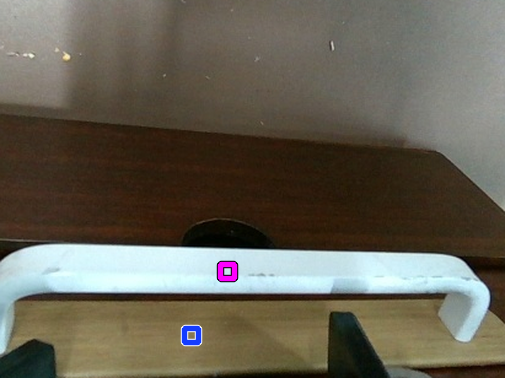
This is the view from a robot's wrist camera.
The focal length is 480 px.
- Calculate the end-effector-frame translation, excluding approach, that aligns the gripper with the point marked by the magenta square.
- Just 13 millimetres right and 27 millimetres up.
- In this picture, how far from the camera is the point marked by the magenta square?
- Roughly 139 millimetres.
